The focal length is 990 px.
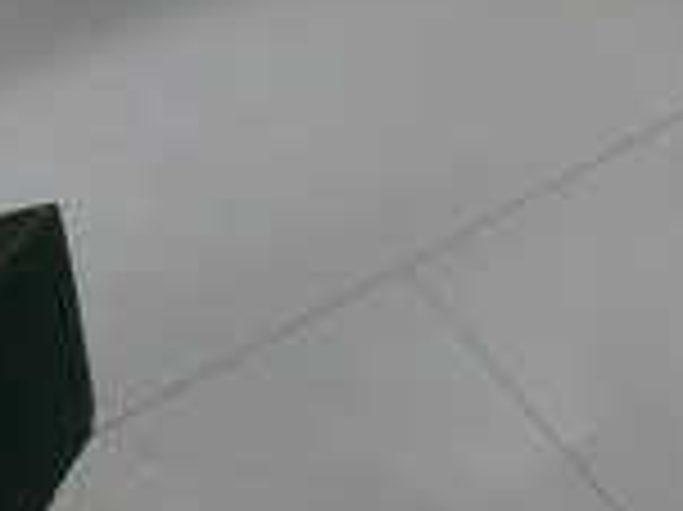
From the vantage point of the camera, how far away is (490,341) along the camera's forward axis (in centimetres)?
16.4

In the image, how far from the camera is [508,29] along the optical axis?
8.41 inches

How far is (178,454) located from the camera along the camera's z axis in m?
0.153

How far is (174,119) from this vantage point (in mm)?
199

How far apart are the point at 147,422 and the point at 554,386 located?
0.215 feet

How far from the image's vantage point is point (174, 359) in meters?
0.164

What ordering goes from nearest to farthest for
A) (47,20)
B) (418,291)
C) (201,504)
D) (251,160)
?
(201,504)
(418,291)
(251,160)
(47,20)

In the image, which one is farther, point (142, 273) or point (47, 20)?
point (47, 20)

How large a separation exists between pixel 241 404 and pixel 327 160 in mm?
55

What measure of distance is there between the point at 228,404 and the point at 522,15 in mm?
112

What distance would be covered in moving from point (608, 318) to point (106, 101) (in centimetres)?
10.7

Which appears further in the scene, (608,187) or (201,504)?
(608,187)

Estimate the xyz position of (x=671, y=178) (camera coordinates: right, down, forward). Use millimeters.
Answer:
(64, -15, 186)

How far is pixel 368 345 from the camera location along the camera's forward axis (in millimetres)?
164

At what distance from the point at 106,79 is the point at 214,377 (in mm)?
76

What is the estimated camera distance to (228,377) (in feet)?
0.531

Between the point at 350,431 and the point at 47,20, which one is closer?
the point at 350,431

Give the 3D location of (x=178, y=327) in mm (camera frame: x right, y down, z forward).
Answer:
(-27, 13, 168)

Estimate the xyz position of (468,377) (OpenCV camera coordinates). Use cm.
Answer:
(2.1, 2.0, 16.0)

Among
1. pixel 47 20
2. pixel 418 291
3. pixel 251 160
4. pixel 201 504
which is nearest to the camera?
pixel 201 504

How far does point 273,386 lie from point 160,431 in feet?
0.062

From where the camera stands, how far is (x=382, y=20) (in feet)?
0.711

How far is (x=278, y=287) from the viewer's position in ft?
0.567
